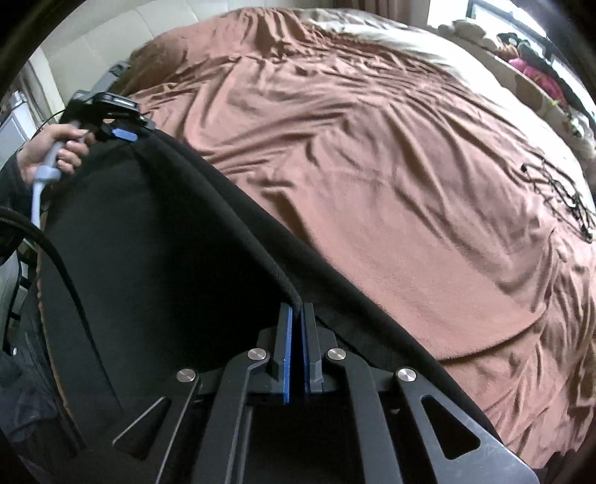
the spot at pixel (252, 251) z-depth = 146 millimetres
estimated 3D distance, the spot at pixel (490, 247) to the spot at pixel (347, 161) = 188 millimetres
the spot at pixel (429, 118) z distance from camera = 284 millimetres
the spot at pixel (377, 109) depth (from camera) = 291 millimetres
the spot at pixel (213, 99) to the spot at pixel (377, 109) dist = 278 millimetres
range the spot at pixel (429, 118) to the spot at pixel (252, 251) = 339 millimetres
